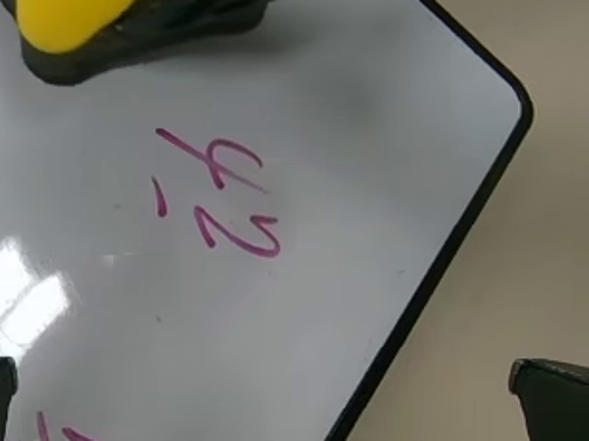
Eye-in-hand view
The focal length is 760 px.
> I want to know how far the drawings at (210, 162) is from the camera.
Its depth is about 197 mm.
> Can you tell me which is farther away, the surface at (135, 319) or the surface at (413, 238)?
The more distant is the surface at (413, 238).
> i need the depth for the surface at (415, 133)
Somewhere near 234 mm.
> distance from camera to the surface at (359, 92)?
Maybe 230 mm.
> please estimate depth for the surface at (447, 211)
The depth is 228 mm.
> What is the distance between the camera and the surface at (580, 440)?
Roughly 90 mm.
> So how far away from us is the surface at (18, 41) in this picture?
Approximately 186 mm.
